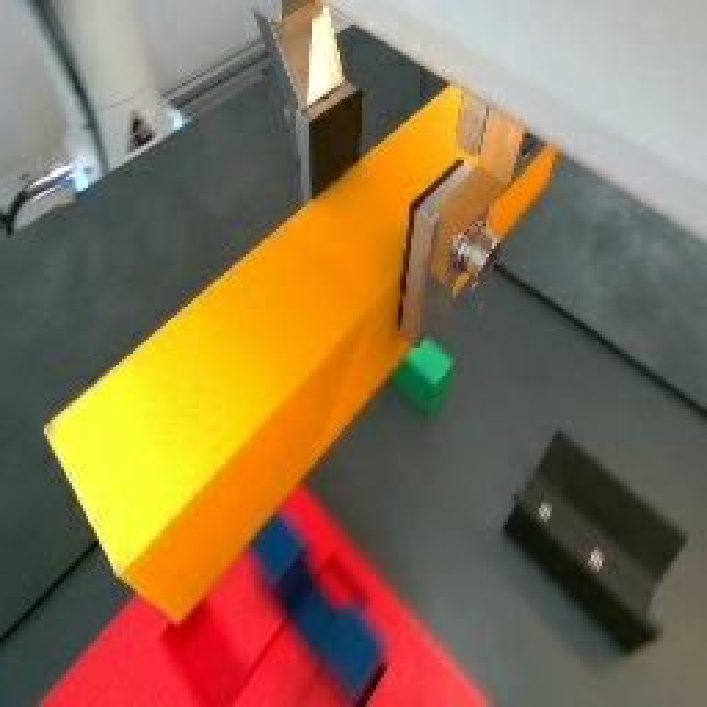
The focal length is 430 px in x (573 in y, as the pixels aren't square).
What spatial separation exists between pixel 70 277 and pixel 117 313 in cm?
4.4

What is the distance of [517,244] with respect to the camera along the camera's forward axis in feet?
1.822

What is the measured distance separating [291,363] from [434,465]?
342mm

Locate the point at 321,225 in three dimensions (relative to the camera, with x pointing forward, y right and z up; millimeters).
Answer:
(148, -8, 34)

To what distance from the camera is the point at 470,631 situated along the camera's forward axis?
0.362 meters

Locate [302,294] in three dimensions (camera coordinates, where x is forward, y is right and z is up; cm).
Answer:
(13.4, -1.3, 1.4)

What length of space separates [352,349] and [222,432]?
0.044 meters

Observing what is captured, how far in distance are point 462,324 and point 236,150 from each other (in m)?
0.301

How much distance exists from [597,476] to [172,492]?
0.403 metres

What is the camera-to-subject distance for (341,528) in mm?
406

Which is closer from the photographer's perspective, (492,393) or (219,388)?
(219,388)

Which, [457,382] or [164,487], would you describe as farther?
[457,382]

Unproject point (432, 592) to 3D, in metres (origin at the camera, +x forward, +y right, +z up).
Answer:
(0.378, 0.076, -0.155)

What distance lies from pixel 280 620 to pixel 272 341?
0.246 metres

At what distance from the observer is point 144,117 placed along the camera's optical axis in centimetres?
52.1

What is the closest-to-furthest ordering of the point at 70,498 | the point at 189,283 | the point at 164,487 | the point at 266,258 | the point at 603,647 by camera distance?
1. the point at 164,487
2. the point at 266,258
3. the point at 603,647
4. the point at 70,498
5. the point at 189,283

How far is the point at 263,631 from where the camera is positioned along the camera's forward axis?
31.4cm

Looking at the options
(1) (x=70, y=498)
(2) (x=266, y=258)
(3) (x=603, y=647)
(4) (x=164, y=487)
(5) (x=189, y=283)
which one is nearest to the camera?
(4) (x=164, y=487)

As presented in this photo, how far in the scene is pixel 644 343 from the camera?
1.587 feet

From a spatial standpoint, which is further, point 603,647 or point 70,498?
point 70,498

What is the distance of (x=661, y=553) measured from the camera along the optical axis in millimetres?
370

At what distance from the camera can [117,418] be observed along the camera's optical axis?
112mm

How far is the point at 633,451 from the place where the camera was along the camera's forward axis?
441 millimetres
